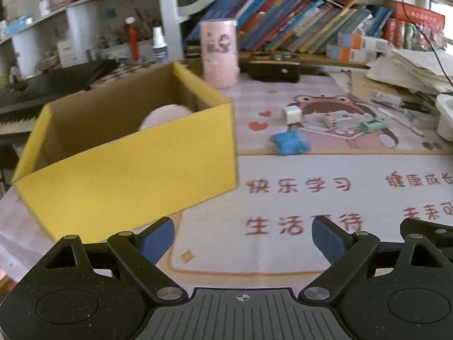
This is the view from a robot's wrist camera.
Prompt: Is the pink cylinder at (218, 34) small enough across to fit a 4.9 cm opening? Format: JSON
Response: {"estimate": false}

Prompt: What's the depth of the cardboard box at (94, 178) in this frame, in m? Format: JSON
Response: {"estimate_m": 0.207}

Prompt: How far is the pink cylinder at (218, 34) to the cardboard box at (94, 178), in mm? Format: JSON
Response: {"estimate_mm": 425}

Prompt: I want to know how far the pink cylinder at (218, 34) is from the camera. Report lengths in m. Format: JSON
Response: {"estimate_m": 0.503}

